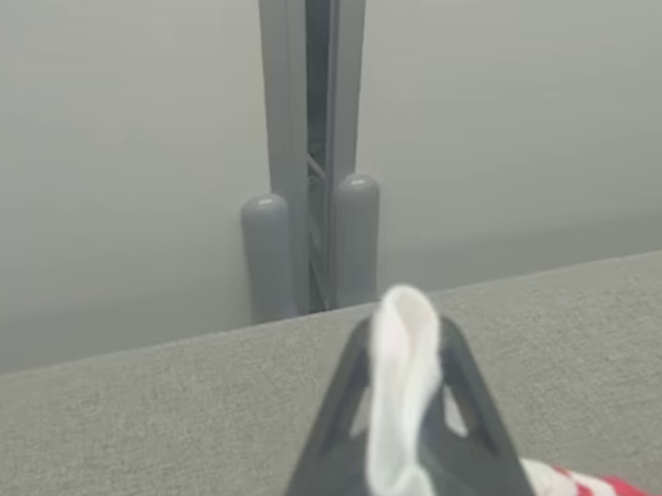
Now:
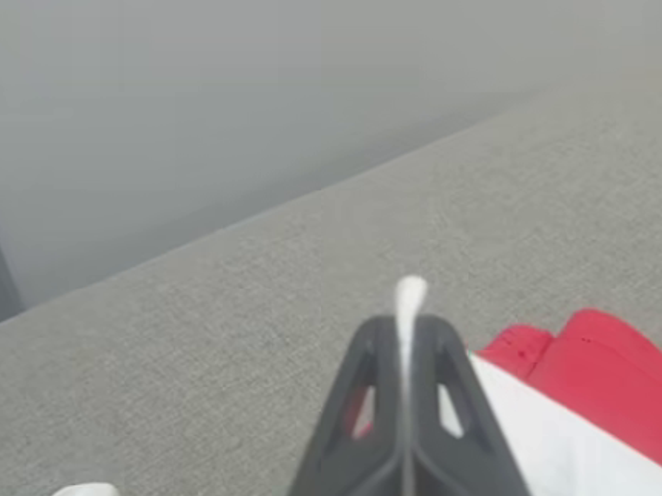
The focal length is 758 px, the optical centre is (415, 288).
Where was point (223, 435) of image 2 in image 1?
[619, 441]
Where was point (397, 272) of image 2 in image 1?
out of view
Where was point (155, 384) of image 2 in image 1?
[563, 381]
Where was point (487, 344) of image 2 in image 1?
out of view
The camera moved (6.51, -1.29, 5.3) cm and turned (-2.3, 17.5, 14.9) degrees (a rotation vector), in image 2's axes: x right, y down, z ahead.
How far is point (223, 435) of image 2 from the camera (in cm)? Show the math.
In image 1: (619, 441)
Lens distortion: small
Without the rotation = (619, 441) rotated by (2.3, -17.5, -14.9) degrees = (412, 379)
Disparity in x = 412 − 223 = 189 px
Pixels from centre = 412 − 415 = -3 px
Depth = (focal length × move right − pixels from centre × move ahead) ÷ disparity = (758 × 6.51 − (-3) × 5.3) ÷ 189 = (4934.58 − (-15.9)) ÷ 189 = 4950.48 ÷ 189 = 26.2 cm
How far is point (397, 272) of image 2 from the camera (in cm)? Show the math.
In image 1: out of view, so can't triangulate
Depth ≈ 33.1 cm
